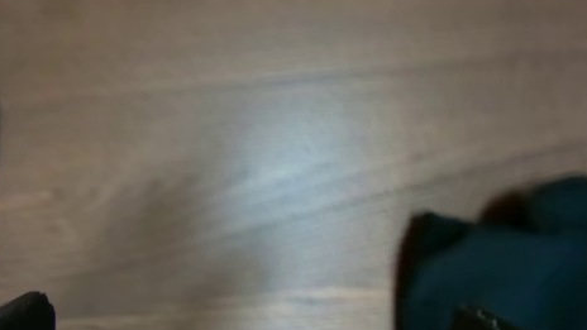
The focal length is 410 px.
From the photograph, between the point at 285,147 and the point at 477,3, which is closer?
the point at 285,147

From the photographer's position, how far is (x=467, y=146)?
0.439 meters

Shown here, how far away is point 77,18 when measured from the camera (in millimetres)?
393

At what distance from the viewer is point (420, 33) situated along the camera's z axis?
17.56 inches

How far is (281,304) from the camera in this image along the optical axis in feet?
1.285

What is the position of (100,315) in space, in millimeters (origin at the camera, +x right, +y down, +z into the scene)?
(-180, 141, 364)

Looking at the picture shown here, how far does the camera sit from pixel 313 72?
1.388 ft

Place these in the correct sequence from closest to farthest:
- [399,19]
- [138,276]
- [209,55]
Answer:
[138,276] < [209,55] < [399,19]

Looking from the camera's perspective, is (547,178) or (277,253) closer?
(277,253)

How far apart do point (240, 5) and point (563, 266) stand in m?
0.394

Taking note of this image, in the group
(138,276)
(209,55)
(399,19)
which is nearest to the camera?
(138,276)

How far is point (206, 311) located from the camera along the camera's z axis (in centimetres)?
38.0

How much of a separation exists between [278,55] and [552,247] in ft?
1.026

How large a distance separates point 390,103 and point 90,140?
0.301 metres

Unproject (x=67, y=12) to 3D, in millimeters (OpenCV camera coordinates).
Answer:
(-226, -154, 392)

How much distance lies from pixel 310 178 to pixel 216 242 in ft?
0.361

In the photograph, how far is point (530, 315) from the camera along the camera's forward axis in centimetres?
39.3

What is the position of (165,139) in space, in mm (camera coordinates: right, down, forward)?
(-126, -25, 392)

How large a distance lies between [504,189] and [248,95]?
27.7 cm

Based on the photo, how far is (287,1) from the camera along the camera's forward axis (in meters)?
0.428

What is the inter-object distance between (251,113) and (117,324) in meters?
0.238

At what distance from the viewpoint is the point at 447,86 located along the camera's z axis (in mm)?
443

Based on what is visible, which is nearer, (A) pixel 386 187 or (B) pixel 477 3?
(A) pixel 386 187
